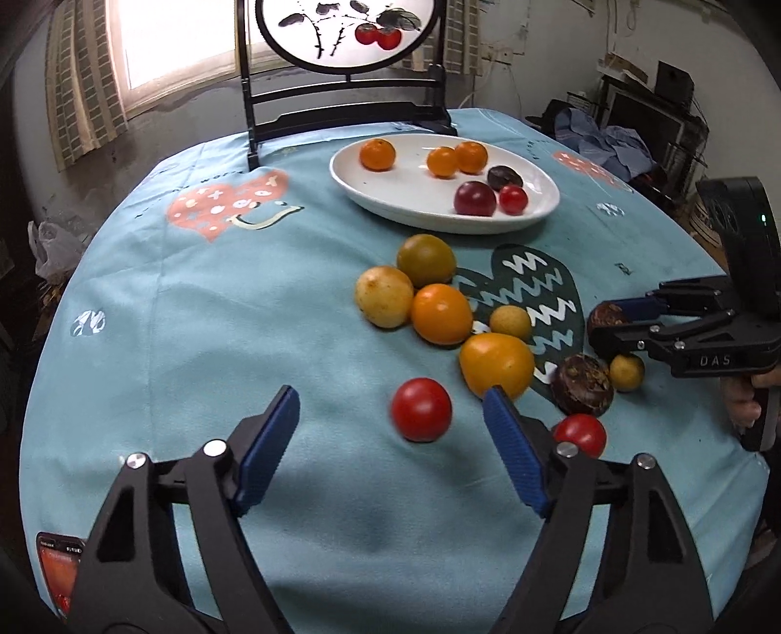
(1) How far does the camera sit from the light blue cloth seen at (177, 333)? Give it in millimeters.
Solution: Estimated at 174 mm.
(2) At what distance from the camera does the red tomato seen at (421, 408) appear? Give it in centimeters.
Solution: It's roughly 13.0 cm from the lens.
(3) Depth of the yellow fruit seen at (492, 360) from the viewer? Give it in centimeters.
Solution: Somewhere near 14.0 cm.
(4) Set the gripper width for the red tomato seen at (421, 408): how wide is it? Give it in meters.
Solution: Somewhere near 0.029 m.
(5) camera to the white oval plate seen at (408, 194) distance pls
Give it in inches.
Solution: Approximately 11.8 in.
